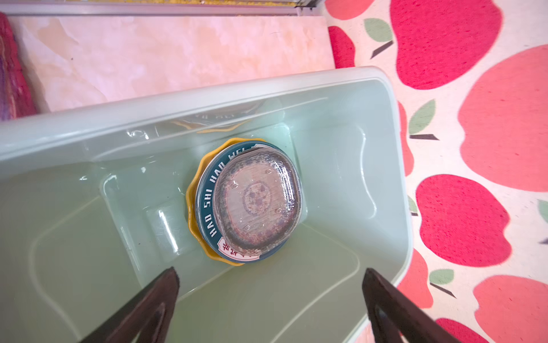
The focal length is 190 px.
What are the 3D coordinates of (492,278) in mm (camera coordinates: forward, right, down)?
(362, 421, 195)

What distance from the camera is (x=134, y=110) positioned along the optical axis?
10.2 centimetres

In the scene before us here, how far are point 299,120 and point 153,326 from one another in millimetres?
329

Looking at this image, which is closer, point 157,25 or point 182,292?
point 157,25

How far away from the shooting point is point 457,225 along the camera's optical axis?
1.239ft

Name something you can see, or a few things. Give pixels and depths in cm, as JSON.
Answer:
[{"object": "mint-green plastic bin", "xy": [207, 98], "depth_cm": 12.1}]

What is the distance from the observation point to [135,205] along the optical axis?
0.859 ft

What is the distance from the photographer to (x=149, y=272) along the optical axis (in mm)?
272

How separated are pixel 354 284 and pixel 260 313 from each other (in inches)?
4.97

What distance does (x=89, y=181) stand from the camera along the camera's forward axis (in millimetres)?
234

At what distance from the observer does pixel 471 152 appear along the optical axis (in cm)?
32.5

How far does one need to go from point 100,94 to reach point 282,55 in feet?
0.986

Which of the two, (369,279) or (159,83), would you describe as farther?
(159,83)

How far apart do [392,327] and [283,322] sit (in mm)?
187

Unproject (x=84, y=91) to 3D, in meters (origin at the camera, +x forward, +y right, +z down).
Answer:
(0.232, -0.225, -0.087)

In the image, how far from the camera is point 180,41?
0.284 m

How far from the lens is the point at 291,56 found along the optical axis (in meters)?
0.388

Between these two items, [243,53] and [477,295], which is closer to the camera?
[243,53]
